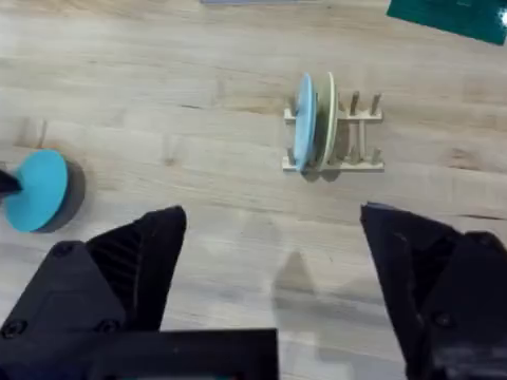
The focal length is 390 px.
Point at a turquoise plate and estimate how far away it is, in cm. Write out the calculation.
Pixel: (37, 190)
Opposite edges: (20, 231), (54, 151)
Apparent span = √((54 - 20)² + (231 - 151)²) = 87 px
Physical span ≈ 11.5 cm
Distance = focal length × physical span / apparent span = 390 × 11.5 / 87 = 51.6 cm
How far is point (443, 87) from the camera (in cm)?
51.2
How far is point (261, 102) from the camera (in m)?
0.536
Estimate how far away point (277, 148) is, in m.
0.516
